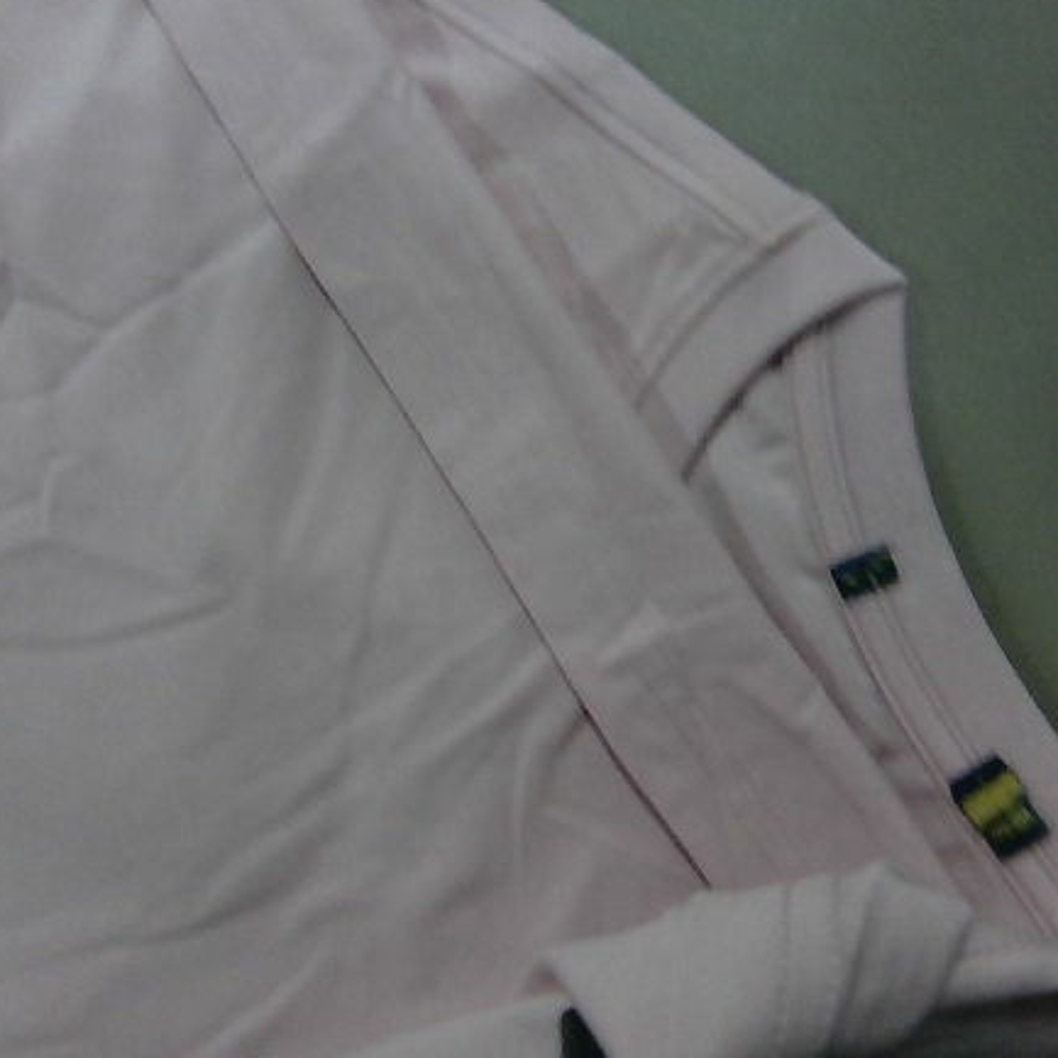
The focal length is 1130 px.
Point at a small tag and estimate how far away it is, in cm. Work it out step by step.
Position in the image: (990, 795)
Endpoints: (973, 768), (1025, 847)
Size in the image = √((1025 − 973)² + (847 − 768)²) = 95 px
Actual size ≈ 1.8 cm
Distance from the camera = focal length × actual size / size in the image = 1130 × 1.8 / 95 = 21.4 cm
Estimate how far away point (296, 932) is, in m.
0.240
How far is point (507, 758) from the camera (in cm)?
23.5
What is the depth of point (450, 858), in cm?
23.6
